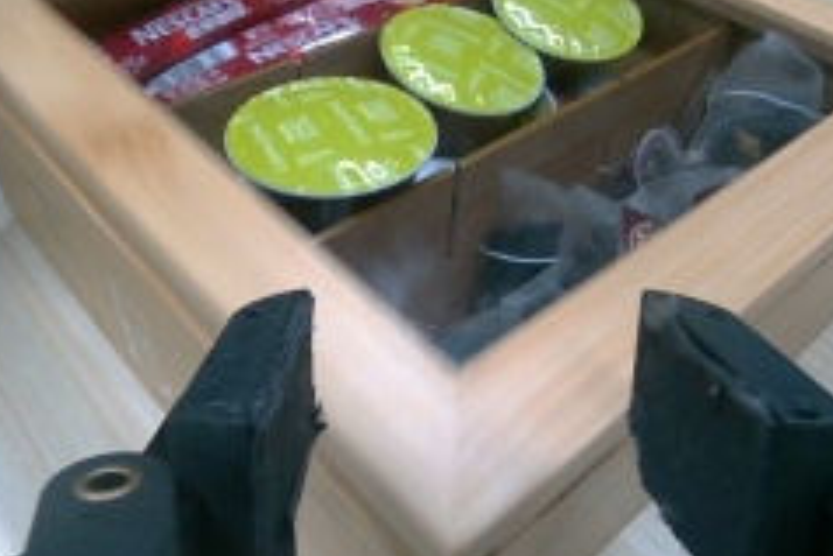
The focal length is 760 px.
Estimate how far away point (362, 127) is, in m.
0.192
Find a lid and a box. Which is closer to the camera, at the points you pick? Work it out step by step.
Lid: at (330, 138), depth ≈ 18.8 cm
Box: at (474, 491), depth ≈ 11.7 cm
Comparison: 11.7 < 18.8
Closer to the camera: box
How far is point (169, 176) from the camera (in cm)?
16.7
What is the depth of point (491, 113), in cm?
22.7
